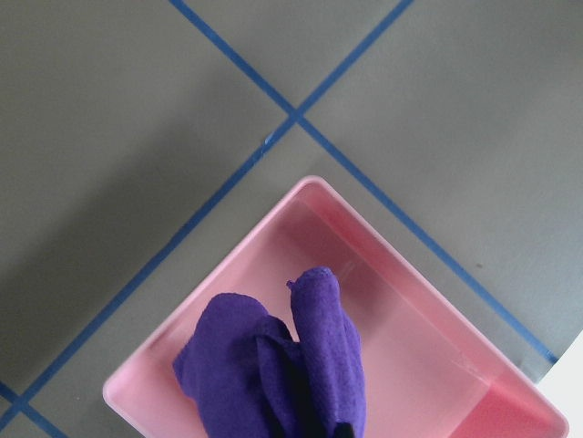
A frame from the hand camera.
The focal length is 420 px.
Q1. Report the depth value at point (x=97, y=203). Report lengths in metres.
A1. about 0.426 metres

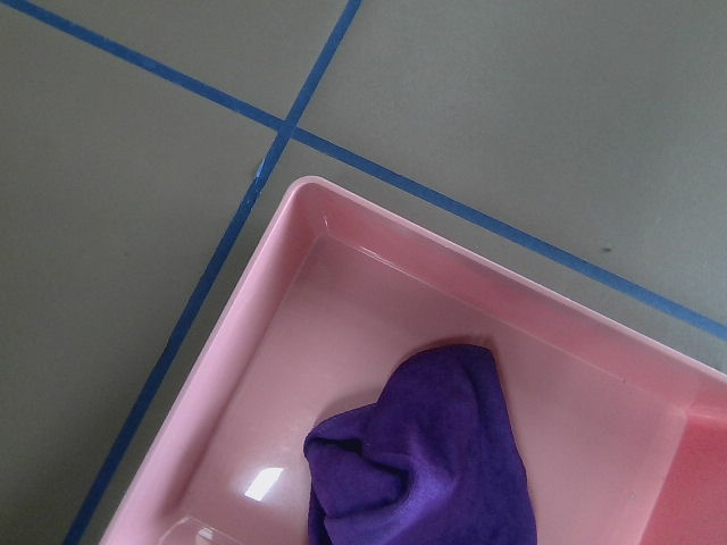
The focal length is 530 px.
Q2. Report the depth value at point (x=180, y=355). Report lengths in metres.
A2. about 0.386 metres

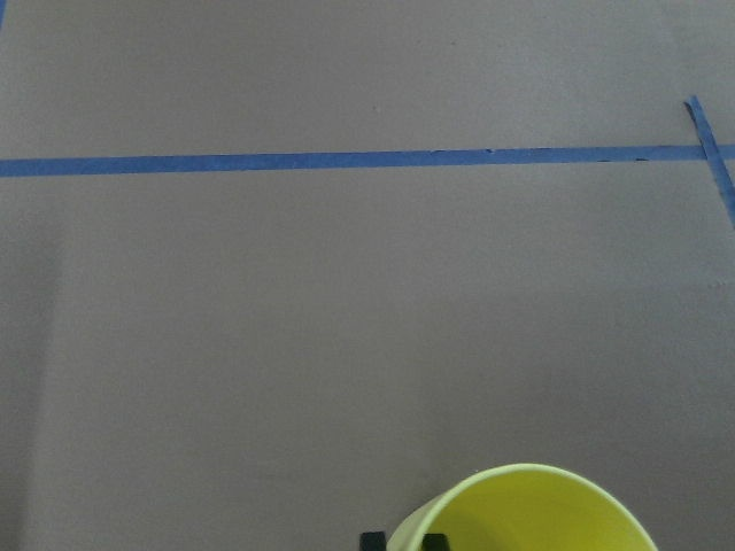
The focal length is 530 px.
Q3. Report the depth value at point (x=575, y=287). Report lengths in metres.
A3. about 0.267 metres

